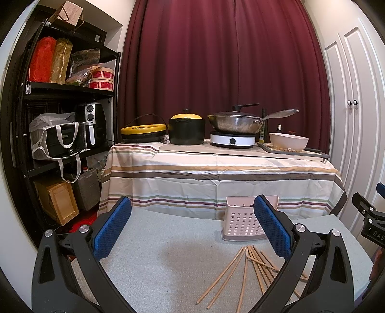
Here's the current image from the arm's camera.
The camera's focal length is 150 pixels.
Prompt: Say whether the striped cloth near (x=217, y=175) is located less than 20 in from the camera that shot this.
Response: no

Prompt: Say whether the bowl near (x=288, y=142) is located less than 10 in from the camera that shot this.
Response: no

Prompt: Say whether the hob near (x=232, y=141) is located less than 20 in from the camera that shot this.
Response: no

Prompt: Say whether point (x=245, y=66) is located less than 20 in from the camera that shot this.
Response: no

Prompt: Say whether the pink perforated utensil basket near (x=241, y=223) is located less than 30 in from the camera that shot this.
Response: yes

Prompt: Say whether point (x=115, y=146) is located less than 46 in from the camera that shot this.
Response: yes

